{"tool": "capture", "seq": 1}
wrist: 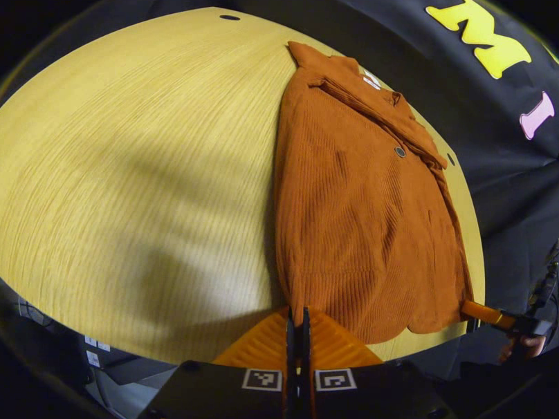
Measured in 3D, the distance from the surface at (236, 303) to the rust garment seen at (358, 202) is 6.2 inches.
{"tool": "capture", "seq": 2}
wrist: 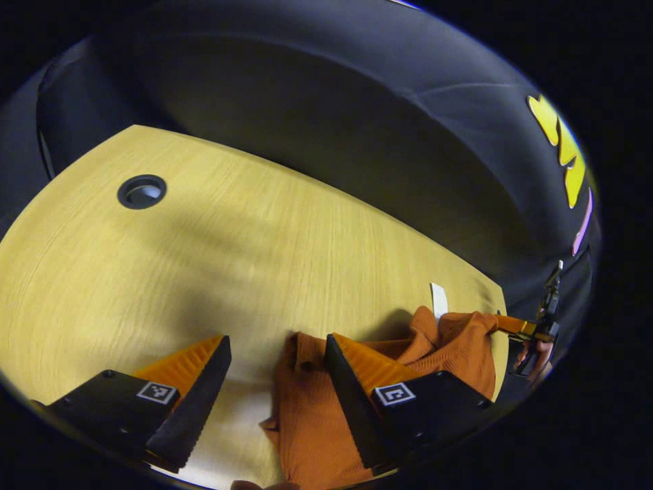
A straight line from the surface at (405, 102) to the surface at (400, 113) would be 0.7 inches long.
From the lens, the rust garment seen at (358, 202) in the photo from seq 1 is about 8.5 inches away.
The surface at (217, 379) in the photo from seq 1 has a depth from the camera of 2.2 inches.
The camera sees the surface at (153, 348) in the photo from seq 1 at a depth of 3.8 inches.
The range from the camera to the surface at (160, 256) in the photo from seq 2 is 6.4 inches.
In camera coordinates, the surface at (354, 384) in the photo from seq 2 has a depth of 3.6 inches.
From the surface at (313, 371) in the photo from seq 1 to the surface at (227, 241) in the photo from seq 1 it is 4.4 inches.
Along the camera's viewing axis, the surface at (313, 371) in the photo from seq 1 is 2.5 inches out.
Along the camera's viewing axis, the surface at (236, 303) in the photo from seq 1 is 5.4 inches out.
